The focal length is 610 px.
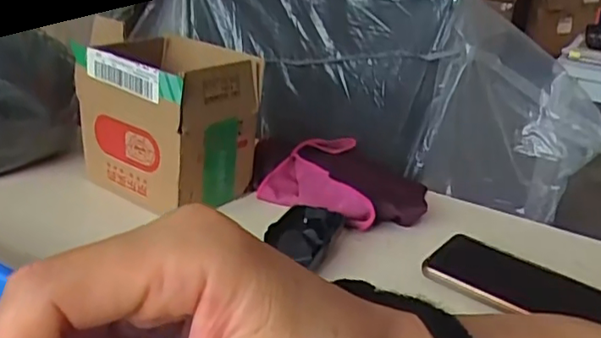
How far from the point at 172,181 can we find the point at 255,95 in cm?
12.8

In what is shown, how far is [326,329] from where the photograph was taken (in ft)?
0.55

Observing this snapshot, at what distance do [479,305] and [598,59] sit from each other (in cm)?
112.4

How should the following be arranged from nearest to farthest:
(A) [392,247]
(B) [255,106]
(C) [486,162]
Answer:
(A) [392,247]
(B) [255,106]
(C) [486,162]

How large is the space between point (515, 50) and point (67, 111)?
555mm

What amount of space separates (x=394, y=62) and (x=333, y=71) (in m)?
0.14

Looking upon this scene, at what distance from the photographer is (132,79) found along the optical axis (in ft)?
1.83

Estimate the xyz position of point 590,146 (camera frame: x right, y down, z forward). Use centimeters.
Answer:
(35.1, -2.7, 74.1)

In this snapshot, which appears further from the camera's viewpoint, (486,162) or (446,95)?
(486,162)

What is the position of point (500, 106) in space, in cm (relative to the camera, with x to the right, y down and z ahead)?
(26.2, -8.2, 80.0)

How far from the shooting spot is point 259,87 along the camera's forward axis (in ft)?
2.10

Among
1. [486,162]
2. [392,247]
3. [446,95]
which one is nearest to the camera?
[392,247]

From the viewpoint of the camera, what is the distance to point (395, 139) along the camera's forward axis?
0.87 m

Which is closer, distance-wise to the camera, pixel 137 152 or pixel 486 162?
pixel 137 152

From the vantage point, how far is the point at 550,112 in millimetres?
744

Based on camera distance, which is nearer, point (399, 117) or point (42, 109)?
point (42, 109)

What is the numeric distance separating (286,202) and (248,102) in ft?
0.36

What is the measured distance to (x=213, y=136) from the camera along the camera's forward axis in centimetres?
58.1

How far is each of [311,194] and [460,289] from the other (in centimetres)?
18.9

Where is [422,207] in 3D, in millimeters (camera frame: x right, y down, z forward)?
(120, 38, 599)

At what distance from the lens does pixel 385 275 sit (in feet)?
1.74

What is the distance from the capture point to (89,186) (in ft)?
2.09

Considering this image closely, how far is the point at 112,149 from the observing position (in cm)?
60.8
